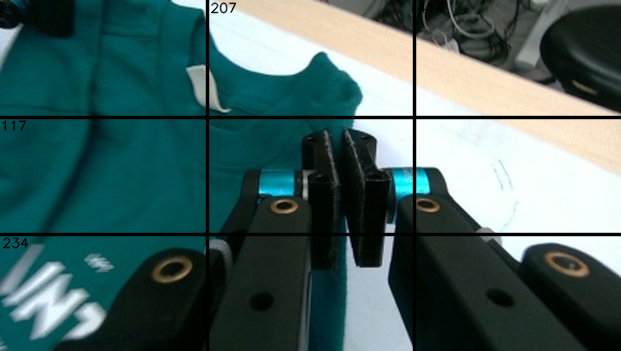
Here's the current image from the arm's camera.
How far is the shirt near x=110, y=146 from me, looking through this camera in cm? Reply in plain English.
Maybe 20 centimeters.

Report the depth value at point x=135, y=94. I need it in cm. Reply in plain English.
Depth: 20 centimeters.

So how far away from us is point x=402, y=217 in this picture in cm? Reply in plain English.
The camera is 8 centimeters from point x=402, y=217.

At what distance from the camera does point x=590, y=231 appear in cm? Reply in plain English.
Roughly 16 centimeters from the viewpoint.

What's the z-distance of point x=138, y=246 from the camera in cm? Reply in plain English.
Estimated at 17 centimeters.

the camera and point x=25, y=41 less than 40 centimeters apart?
Yep

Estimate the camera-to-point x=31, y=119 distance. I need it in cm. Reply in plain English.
Depth: 19 centimeters.

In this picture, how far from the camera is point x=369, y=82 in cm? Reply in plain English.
Around 23 centimeters.

